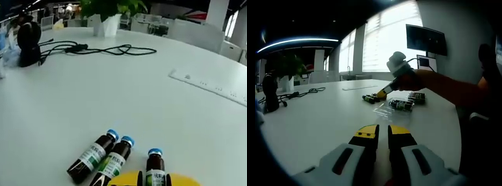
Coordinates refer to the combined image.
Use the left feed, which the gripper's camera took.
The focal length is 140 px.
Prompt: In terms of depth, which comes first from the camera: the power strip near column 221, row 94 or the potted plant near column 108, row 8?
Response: power strip

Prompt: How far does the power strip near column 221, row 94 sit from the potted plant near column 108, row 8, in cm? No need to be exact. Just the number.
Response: 61

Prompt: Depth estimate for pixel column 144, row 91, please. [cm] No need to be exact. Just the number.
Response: 25

